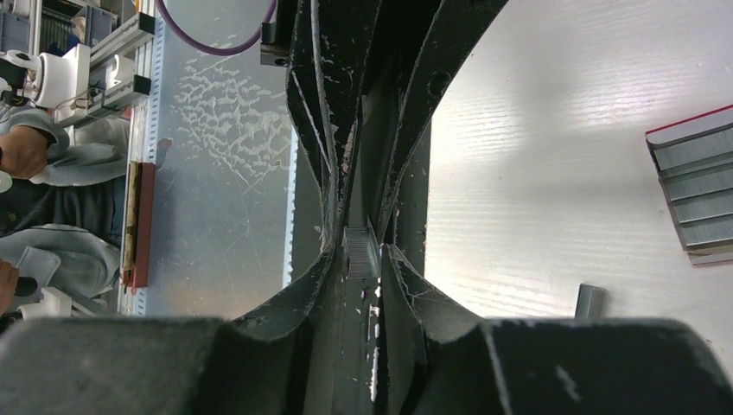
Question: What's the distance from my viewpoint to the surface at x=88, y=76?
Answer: 30.6 inches.

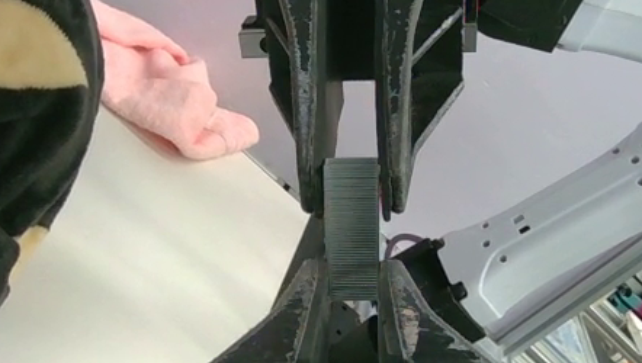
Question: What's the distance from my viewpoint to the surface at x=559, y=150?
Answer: 29.3 inches.

